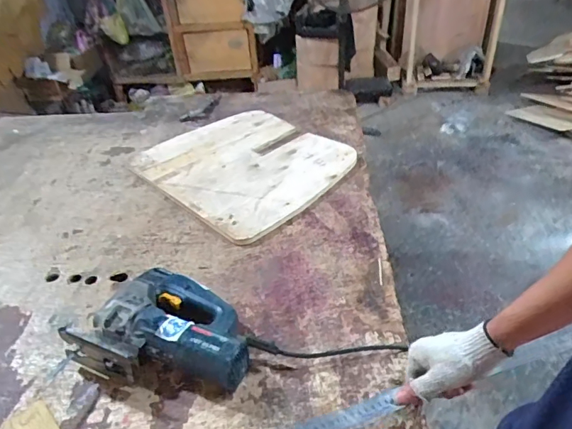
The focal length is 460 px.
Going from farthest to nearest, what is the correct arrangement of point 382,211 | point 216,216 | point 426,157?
point 426,157, point 382,211, point 216,216

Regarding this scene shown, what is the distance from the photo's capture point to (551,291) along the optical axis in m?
0.50

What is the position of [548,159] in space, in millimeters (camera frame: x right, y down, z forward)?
(1179, -247, 2083)

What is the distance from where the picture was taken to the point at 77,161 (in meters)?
1.18

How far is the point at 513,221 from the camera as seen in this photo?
1.87 metres

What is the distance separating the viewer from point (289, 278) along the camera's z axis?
80.3 centimetres

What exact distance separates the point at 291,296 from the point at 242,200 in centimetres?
26.9

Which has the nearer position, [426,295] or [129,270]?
[129,270]

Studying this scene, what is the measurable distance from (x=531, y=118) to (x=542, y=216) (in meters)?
0.63

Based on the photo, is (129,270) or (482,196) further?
(482,196)

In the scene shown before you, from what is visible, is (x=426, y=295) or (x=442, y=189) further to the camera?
(x=442, y=189)

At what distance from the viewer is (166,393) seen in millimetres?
643

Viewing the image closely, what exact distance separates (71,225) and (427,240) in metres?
1.36

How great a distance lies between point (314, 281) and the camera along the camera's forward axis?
0.79 meters

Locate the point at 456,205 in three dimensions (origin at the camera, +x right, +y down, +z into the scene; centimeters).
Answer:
(73.6, -3.8, 199.7)

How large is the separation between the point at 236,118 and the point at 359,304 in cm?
69.2

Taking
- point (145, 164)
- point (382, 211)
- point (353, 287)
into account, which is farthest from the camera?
point (382, 211)

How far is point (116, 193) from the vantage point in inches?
41.21

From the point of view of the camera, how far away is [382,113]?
247.3cm

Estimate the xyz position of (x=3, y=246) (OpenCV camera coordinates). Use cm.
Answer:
(-55.8, 6.4, 91.7)

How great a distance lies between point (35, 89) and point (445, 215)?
7.022 feet

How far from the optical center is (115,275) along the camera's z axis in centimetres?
83.7

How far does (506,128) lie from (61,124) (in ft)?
6.45
